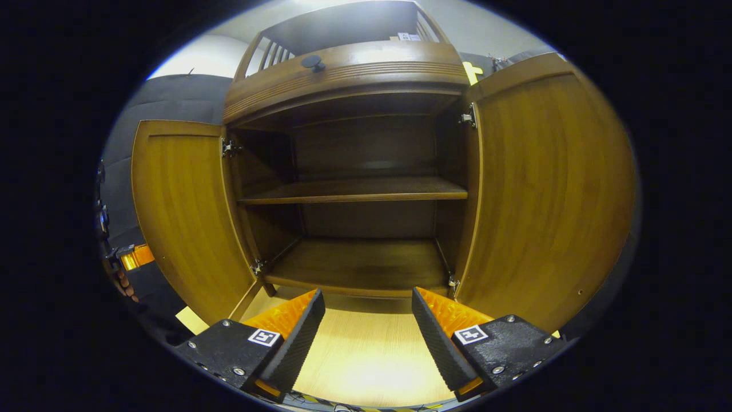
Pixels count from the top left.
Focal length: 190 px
farther one between the spot at <303, 224> and the spot at <283, 210> ... The spot at <303, 224>.
sensor-to-spot at <365, 108> distance ... 15.8in.
the spot at <354, 183> depth estimate ... 17.7in.
camera range to the spot at <508, 286> ... 6.7in.
the spot at <326, 148> observed depth ... 24.0in.
